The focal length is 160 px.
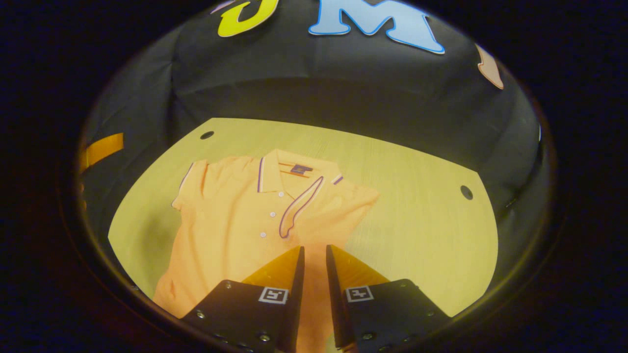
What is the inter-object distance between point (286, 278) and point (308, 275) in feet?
0.376

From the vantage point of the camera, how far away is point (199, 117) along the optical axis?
592 millimetres

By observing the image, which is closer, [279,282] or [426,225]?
[279,282]

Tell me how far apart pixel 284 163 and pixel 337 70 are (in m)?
0.312

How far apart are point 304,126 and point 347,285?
490 millimetres

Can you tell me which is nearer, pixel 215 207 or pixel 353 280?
pixel 353 280

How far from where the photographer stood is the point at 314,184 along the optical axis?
286mm

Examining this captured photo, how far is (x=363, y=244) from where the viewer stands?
0.219 meters

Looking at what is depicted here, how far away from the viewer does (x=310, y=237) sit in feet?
0.719

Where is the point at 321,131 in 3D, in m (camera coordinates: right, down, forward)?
(0.022, -0.170, 0.459)

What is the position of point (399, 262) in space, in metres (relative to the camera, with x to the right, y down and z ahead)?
(0.134, 0.146, 0.190)

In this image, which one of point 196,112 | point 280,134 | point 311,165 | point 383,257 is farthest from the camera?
point 196,112

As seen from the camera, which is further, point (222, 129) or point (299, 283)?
point (222, 129)

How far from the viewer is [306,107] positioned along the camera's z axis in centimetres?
43.2

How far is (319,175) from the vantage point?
309 mm

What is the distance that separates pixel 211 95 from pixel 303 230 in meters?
0.709

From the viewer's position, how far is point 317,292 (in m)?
0.158

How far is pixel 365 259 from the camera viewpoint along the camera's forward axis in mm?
201

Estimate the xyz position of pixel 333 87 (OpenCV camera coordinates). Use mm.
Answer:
(52, -286, 355)

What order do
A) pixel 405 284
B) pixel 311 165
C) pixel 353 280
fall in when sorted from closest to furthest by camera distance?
pixel 405 284, pixel 353 280, pixel 311 165

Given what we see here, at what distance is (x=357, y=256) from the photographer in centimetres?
20.5

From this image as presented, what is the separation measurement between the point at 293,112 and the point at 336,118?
0.475 ft

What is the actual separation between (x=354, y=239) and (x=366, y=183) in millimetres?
138
